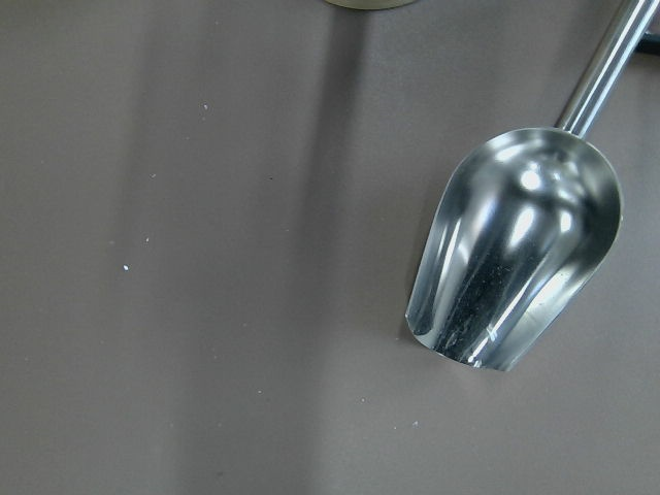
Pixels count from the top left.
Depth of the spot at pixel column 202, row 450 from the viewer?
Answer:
Around 0.307 meters.
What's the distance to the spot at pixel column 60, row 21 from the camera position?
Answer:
Around 0.320 meters.
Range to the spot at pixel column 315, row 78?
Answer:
Around 0.311 meters.
